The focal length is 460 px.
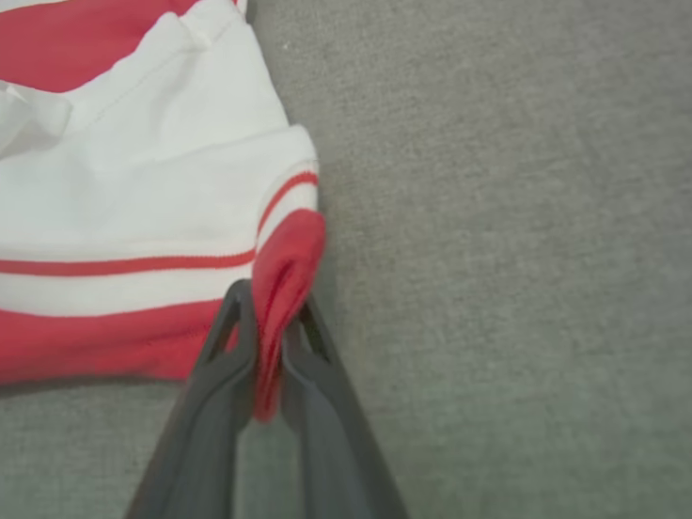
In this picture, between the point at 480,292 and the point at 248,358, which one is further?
the point at 480,292

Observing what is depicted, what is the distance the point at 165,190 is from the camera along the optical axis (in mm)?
124

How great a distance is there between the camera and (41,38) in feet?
0.633

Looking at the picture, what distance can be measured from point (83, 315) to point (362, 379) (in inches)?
2.89

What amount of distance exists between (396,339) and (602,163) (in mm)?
68

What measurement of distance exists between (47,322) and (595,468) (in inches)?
5.13

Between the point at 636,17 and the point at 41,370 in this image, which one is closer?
the point at 41,370

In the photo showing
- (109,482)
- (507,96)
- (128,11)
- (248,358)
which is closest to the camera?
(248,358)

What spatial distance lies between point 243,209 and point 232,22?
86 mm

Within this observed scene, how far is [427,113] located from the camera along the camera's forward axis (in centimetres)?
13.9

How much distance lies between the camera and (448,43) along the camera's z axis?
6.00 inches

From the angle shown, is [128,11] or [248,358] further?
[128,11]

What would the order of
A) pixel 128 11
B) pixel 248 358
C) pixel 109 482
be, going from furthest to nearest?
pixel 128 11
pixel 109 482
pixel 248 358

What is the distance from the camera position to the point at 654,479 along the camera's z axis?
0.091m

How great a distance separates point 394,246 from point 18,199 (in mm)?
118

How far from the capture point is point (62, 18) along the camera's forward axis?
0.643 ft

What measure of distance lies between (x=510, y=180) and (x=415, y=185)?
0.023 meters

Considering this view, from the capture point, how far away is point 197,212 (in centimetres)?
12.0

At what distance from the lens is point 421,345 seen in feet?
0.354

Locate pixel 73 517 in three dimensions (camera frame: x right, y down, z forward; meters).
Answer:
(-0.065, 0.062, 0.100)

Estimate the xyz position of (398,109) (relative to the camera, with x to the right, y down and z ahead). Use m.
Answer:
(0.015, -0.044, 0.141)

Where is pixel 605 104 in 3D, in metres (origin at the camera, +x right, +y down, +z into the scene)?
(0.067, -0.041, 0.132)

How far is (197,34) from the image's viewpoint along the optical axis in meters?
0.161
